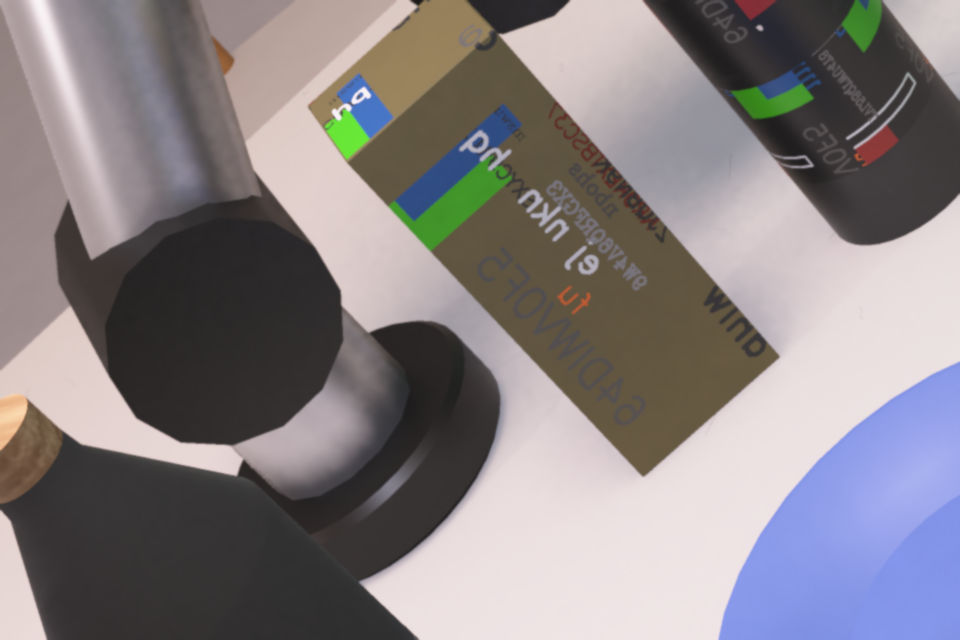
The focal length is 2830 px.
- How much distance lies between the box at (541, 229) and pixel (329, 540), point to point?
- 20 centimeters
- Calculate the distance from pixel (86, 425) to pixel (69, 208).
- 31 centimeters
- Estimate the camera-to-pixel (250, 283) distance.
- 120 centimeters
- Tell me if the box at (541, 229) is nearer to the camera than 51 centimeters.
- no
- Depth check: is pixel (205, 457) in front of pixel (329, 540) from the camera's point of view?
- no
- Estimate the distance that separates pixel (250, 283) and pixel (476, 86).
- 16 centimeters
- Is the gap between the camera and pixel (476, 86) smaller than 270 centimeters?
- yes
